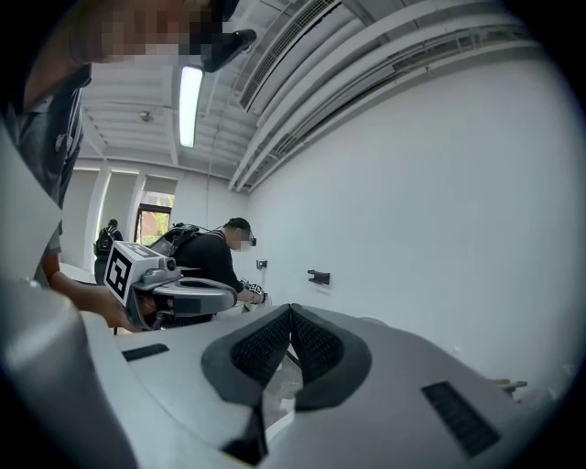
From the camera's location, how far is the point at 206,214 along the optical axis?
2478mm

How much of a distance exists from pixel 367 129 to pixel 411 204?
723 mm

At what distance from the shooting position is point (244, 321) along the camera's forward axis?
0.072 metres

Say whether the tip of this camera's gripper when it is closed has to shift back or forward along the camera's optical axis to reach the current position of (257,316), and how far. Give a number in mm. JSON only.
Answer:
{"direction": "back", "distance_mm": 24}

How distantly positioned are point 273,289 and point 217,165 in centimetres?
256.0

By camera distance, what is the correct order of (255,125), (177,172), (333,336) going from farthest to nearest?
1. (177,172)
2. (255,125)
3. (333,336)

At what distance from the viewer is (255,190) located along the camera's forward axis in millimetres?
2709

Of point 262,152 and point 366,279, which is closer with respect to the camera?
point 366,279

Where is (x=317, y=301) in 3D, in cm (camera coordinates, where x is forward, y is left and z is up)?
(113.0, -21.6, -56.2)

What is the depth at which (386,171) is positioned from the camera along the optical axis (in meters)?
0.756

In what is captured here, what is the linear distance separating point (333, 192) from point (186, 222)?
263.2 cm

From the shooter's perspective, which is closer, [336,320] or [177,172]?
[336,320]

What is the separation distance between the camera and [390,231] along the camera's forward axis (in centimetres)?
72.8

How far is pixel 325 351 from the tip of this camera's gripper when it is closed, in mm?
52

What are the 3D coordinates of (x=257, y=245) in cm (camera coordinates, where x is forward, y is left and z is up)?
(229.0, 58.7, -14.6)

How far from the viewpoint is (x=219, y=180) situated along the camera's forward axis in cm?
265.2

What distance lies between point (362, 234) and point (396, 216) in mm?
249

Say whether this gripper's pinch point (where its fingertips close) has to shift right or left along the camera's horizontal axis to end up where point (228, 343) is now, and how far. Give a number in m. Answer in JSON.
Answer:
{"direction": "left", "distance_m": 0.021}

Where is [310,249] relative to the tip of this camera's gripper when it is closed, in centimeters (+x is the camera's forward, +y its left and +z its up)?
(116.3, -17.8, -6.1)

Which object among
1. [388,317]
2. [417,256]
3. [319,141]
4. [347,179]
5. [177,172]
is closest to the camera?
[417,256]

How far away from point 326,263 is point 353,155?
0.914 meters

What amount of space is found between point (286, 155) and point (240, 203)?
165.5 centimetres

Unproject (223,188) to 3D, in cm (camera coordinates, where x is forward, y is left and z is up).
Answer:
(269.9, 147.2, 105.6)

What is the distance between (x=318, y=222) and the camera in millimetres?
1229

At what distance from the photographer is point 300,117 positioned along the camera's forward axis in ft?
3.540

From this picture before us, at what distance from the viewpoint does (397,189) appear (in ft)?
2.294

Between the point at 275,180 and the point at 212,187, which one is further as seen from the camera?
the point at 212,187
